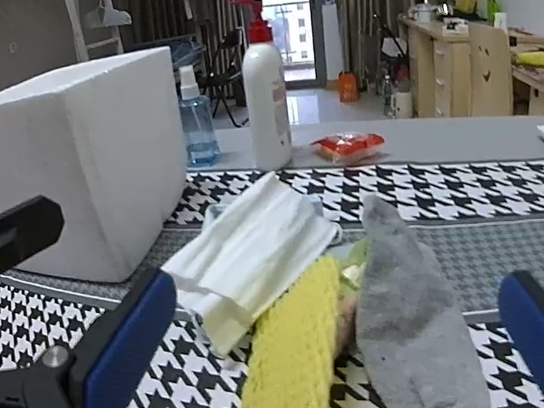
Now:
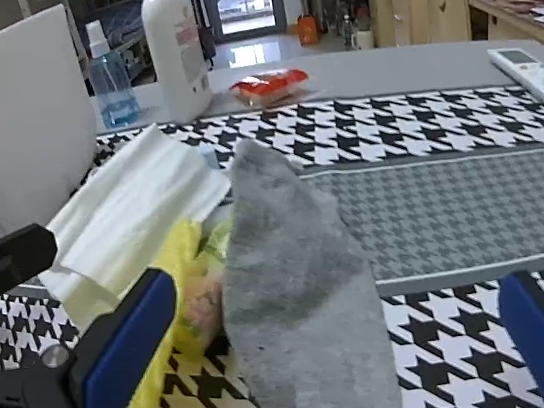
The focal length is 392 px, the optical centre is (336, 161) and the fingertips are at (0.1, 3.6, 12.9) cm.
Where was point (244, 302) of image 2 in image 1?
[373, 322]
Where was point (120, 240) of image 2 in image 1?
[254, 269]
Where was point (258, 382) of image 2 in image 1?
[383, 384]
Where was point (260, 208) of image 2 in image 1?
[387, 250]
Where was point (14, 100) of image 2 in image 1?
[127, 131]
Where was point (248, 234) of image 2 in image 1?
[377, 269]
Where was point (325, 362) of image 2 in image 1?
[435, 368]
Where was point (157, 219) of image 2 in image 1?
[283, 253]
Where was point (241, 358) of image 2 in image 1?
[368, 366]
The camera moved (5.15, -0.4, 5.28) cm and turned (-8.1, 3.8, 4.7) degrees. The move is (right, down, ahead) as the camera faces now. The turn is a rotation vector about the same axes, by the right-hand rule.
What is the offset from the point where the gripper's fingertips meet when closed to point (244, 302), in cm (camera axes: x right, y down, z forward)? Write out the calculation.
Same point in image 1: (373, 322)
Lens distortion: too large to triangulate
Depth ≈ 15.5 cm
Right of the camera ≈ -3.9 cm
Down from the camera ≈ 6.0 cm
From the fingertips = (right, down, depth) - fingertips = (-3.9, 6.0, 15.5) - (0.1, 3.6, 12.9) = (-4.0, 2.4, 2.6) cm
Would closing now pinch that exact spot? no
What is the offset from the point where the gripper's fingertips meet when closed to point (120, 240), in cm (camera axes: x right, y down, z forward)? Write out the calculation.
Same point in image 1: (254, 269)
Lens distortion: too large to triangulate
Depth ≈ 18.0 cm
Right of the camera ≈ -11.4 cm
Down from the camera ≈ 4.1 cm
From the fingertips = (right, down, depth) - fingertips = (-11.4, 4.1, 18.0) - (0.1, 3.6, 12.9) = (-11.5, 0.5, 5.1) cm
Would closing now pinch that exact spot? no
